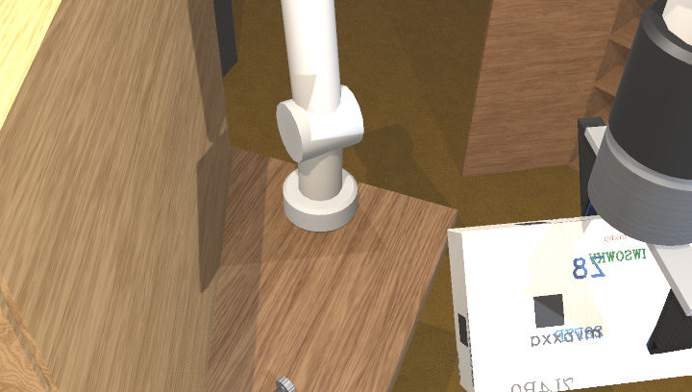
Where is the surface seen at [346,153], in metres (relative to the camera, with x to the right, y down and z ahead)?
(0.002, -0.132, 2.265)

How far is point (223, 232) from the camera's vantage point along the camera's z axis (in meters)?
0.822

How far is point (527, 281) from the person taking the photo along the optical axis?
404mm

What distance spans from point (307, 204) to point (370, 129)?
61.42 inches

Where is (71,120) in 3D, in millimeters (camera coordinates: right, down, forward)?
(-120, -33, 325)

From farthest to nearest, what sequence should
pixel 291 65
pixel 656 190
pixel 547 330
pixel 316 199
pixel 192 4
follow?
1. pixel 316 199
2. pixel 291 65
3. pixel 192 4
4. pixel 547 330
5. pixel 656 190

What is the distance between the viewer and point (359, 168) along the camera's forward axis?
221.7 centimetres

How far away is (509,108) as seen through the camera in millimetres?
2033

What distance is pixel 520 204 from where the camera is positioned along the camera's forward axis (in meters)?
2.122

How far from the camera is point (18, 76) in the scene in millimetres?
275

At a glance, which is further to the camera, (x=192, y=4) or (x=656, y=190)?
(x=192, y=4)

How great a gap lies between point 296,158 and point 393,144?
1554 millimetres

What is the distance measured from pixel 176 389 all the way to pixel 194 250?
0.129 metres

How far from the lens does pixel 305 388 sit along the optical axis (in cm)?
68.8

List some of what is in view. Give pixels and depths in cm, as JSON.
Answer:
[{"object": "box", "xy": [596, 304], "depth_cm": 40.8}, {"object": "bolt", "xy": [282, 389], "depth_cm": 67.2}]

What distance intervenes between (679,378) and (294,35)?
4.746 ft

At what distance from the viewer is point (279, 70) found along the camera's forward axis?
256.6cm
